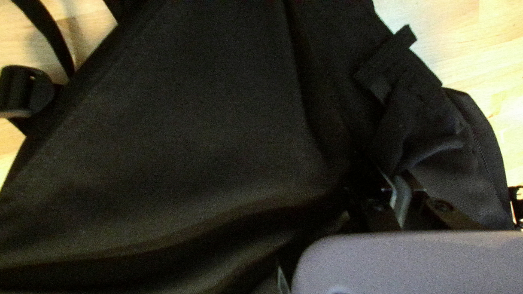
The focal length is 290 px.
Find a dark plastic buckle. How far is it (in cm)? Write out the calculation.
Position in the image: (26, 84)
Opposite edges: (27, 66), (27, 117)
Size in pixels = 117 - 66 = 51 px
Real size ≈ 3.9 cm
Depth = focal length · real size / size in pixels = 290 · 3.9 / 51 = 22.2 cm
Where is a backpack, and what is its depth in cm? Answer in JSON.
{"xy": [253, 130], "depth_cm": 18.9}
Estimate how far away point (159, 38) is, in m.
0.188
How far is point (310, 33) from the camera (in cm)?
18.2
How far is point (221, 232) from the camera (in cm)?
19.3
